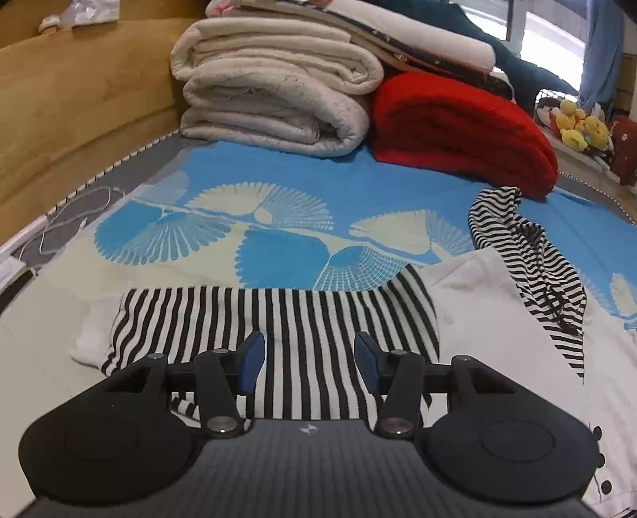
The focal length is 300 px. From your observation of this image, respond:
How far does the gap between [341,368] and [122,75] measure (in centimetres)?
83.6

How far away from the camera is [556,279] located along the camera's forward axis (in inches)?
15.56

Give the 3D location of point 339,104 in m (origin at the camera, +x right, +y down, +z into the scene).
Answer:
(0.065, -0.388, 0.638)

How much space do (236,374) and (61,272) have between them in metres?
0.45

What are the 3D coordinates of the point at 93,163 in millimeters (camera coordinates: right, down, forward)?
(-549, -255, 561)

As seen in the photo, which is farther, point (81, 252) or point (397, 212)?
point (397, 212)

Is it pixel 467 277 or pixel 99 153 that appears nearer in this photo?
pixel 467 277

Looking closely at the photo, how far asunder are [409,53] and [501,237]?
1.769ft

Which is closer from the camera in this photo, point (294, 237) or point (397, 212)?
point (294, 237)

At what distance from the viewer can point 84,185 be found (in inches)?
21.61

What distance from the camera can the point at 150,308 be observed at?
31.0 centimetres

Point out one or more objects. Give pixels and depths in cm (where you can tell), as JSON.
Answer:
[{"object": "blue bedspread", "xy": [358, 187], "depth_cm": 59.1}, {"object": "wooden headboard", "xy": [80, 112], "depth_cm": 46.2}, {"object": "garment", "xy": [478, 303], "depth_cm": 35.8}, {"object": "white cable", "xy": [82, 224]}, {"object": "folded red blanket", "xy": [466, 128], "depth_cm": 60.6}]

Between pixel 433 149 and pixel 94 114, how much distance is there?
867 millimetres

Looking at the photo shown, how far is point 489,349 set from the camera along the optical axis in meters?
0.30

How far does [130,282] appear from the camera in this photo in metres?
0.35

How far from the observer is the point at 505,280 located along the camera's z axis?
37.6cm

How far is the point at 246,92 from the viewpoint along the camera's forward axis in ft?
2.21

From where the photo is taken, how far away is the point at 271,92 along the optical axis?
0.66 meters
